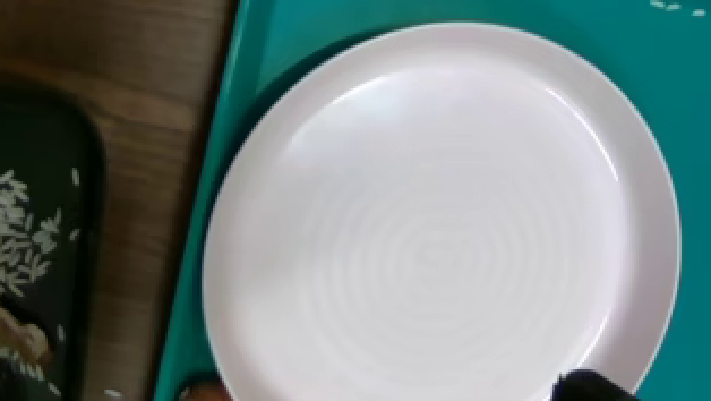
[request] Find the depth of the spot at pixel [383, 96].
[reply] 10.9 inches
[request] What depth does the camera see the spot at pixel [216, 134] at?
[reply] 10.2 inches
[request] distance camera the spot at pixel [143, 73]
[reply] 10.3 inches
[request] the camera and the spot at pixel [236, 325] more than 6 inches apart? Answer yes or no.
[reply] yes
[request] Please verify whether the lens is less than 7 inches from the spot at pixel [286, 205]. Answer yes or no.
[reply] no
[request] Estimate depth: the spot at pixel [671, 309].
[reply] 12.1 inches
[request] Give me the range from the camera to the spot at pixel [200, 304].
[reply] 11.0 inches
[request] Taking depth into account, what's the distance between the spot at pixel [286, 205] and the spot at pixel [671, 309]?
[reply] 6.3 inches
